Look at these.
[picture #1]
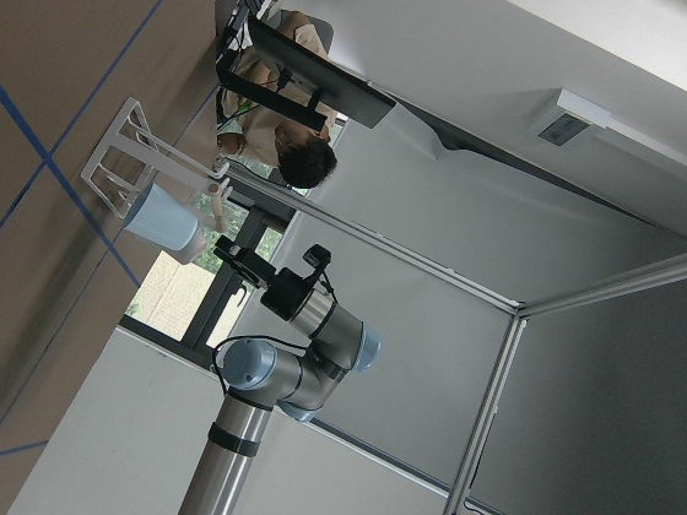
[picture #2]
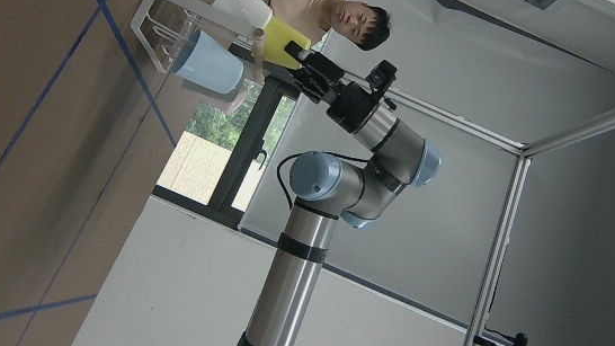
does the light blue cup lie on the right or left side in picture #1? left
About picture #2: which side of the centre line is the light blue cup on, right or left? left
